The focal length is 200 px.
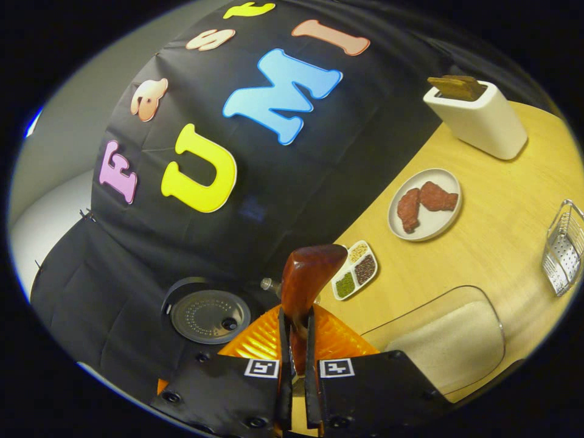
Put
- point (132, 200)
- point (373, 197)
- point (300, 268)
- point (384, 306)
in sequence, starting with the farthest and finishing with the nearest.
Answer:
point (132, 200) → point (373, 197) → point (384, 306) → point (300, 268)

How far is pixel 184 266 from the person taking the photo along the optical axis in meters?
0.869

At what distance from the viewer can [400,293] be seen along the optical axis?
1.071 ft

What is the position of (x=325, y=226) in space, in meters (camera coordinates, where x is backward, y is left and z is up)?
(-0.724, -0.124, -0.032)

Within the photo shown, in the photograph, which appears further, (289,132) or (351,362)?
(289,132)

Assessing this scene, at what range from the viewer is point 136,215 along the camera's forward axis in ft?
2.528

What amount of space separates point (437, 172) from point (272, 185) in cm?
51.6

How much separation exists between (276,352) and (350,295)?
443 millimetres

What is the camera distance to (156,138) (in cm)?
60.4

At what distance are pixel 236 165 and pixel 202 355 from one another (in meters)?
0.662

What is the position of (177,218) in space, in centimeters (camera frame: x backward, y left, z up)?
(-75.2, 50.1, 0.7)

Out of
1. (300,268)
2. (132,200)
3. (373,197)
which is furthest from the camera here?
(132,200)

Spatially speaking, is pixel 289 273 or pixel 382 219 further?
pixel 382 219

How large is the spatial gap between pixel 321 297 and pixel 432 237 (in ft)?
1.281

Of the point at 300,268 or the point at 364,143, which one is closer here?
the point at 300,268

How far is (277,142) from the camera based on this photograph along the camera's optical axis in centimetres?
59.7

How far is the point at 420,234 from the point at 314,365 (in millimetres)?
407

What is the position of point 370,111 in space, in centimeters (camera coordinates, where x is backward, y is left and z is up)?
(-51.9, -25.9, 41.3)

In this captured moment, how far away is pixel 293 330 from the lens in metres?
0.109

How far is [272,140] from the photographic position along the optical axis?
596 mm

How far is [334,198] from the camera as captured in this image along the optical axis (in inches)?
26.45

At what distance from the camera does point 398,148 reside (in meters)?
0.568

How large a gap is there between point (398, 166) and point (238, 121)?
586 millimetres
